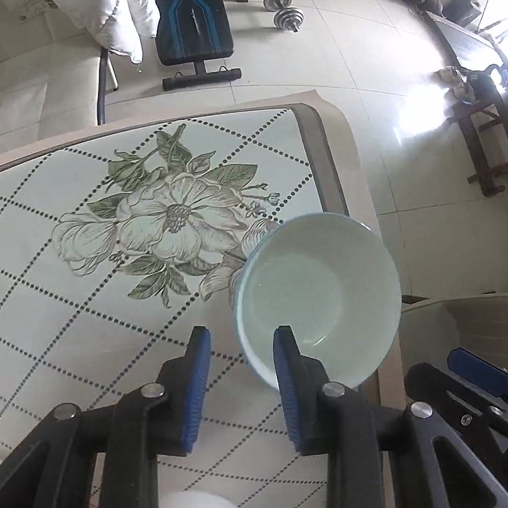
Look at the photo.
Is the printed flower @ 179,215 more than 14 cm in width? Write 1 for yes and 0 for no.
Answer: 0
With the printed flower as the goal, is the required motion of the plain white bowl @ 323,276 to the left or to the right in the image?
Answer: left
